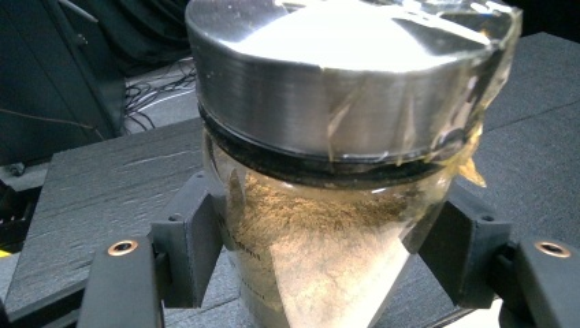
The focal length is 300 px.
The scene depth at the spot at column 133, row 74 is 193.8 centimeters.
In the real scene, the spot at column 41, row 131 and the spot at column 166, row 190 are separated by 155.0 centimeters, point to point.
Of the spot at column 62, row 265 and the spot at column 41, row 131, the one in front from the camera's view is the spot at column 62, row 265.
As far as I can tell, the spot at column 85, row 168 is 23.6 centimeters from the camera.
